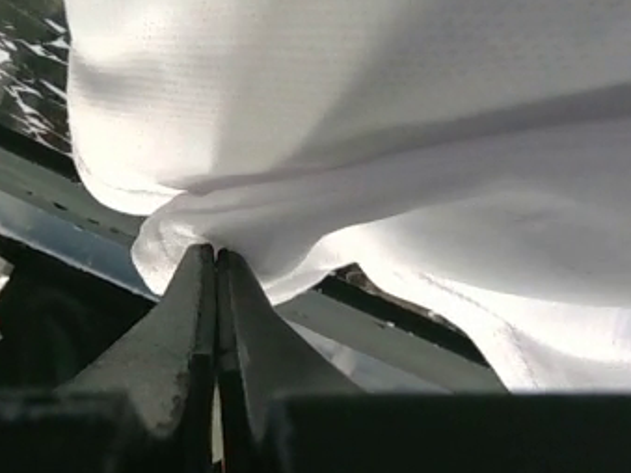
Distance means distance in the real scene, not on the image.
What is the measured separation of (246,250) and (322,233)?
2.1cm

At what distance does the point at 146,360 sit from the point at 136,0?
4.7cm

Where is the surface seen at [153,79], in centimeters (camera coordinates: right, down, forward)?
(-2.5, -2.5, 11.0)

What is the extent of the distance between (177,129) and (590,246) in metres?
0.065

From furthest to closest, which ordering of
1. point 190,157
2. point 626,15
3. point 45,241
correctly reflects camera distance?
point 45,241 → point 190,157 → point 626,15

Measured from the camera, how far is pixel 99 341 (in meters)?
0.995

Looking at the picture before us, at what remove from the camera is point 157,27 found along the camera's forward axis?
0.320 feet

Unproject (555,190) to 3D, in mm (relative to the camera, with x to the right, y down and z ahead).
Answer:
(27, -5, 86)

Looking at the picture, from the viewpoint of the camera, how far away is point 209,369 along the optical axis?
0.087 m

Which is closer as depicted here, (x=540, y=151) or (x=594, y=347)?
(x=540, y=151)

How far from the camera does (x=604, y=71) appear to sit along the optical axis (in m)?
0.072

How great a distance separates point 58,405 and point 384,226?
9.2 centimetres

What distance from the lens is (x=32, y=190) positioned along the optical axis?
1.159 feet

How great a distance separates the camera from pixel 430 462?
34mm

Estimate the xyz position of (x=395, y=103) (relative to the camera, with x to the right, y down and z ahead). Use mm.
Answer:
(10, -16, 89)

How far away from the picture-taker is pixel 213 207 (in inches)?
5.18

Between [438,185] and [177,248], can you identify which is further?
[177,248]

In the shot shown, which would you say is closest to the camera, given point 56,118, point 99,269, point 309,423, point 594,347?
point 309,423

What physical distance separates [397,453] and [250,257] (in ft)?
0.342

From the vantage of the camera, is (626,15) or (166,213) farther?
(166,213)

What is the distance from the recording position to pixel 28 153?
29.1 centimetres

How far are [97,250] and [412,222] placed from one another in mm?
440

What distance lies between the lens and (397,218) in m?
0.118
